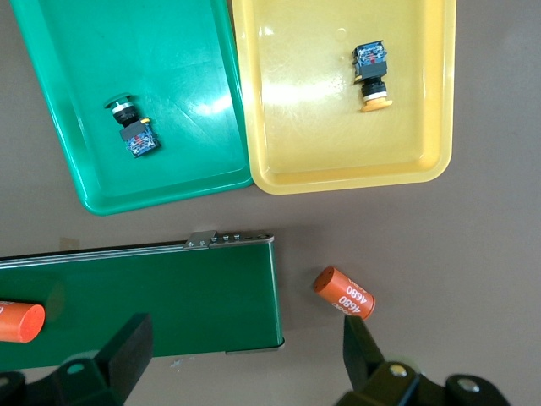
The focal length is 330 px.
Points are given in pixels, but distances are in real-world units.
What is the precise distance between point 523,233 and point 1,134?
758 mm

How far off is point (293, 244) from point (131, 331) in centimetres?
36.4

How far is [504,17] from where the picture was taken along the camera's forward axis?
1.350ft

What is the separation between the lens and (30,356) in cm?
44.6

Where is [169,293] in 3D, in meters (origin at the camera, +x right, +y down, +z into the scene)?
(-0.135, 0.117, 0.426)

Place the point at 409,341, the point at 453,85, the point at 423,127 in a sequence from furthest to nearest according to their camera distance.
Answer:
the point at 409,341 > the point at 423,127 > the point at 453,85

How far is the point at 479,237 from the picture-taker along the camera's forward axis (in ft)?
1.570

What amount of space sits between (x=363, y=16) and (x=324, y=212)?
10.27 inches

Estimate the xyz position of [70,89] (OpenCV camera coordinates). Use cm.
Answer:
(-27.0, -15.4, 43.2)

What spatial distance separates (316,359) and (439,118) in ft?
1.329

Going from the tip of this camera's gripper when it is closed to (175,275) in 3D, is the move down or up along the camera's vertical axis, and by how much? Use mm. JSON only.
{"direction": "down", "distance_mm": 31}

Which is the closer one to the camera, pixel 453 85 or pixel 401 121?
pixel 453 85

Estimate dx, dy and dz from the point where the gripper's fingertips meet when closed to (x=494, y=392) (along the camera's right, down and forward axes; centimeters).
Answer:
(7.5, -0.5, -7.0)

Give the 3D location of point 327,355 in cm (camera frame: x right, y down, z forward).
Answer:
(8.8, 24.4, 52.5)

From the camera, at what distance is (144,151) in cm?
42.4

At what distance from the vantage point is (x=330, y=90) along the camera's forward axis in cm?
43.2

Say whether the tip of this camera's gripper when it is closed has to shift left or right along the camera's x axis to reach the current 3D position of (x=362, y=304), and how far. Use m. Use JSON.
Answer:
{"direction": "right", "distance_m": 0.138}

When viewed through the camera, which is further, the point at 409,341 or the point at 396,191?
the point at 409,341

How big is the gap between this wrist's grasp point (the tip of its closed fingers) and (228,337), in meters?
0.306

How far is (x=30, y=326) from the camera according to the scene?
1.363ft

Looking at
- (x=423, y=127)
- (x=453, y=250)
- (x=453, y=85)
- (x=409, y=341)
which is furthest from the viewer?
(x=409, y=341)

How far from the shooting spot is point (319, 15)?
0.412m

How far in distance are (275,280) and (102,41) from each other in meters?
0.382

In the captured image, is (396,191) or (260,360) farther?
(260,360)

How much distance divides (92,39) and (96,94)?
6.8 cm

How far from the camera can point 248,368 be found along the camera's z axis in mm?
530

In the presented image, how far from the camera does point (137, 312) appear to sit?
433 millimetres
